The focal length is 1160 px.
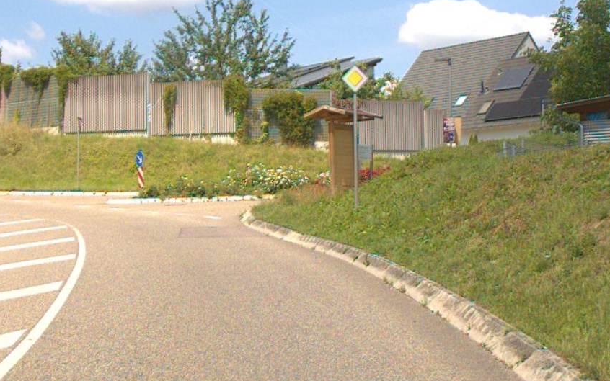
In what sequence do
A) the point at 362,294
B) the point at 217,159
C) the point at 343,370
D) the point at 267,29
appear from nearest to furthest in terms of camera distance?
the point at 343,370
the point at 362,294
the point at 217,159
the point at 267,29

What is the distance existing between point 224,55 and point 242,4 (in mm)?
3208

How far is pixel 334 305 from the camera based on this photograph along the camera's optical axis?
13.5 meters

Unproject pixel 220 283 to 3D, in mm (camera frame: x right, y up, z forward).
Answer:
(-1164, -1210, 15910)

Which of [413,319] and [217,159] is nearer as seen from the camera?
[413,319]

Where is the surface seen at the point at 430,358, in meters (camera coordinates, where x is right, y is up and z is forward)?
(1.05, -1.34, 9.83)

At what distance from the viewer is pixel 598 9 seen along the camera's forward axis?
43671mm

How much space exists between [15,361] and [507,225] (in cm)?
771

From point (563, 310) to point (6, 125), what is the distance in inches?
2256

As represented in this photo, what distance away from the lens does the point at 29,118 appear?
65.2 meters

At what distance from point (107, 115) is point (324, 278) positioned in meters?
47.7

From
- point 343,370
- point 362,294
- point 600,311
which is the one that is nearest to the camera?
point 343,370

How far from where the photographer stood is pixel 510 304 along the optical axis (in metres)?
11.5

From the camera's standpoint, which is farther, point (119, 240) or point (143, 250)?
point (119, 240)

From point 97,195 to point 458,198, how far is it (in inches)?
1311

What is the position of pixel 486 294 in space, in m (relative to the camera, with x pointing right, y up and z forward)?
(1.88, -1.04, 12.17)

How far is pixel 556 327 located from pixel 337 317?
299 cm

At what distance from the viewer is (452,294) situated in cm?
1301

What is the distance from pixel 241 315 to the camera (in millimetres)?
12748

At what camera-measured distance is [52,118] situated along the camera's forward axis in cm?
6375

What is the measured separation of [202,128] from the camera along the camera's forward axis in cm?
6131

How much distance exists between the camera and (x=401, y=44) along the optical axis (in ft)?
80.0

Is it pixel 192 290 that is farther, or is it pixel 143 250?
pixel 143 250
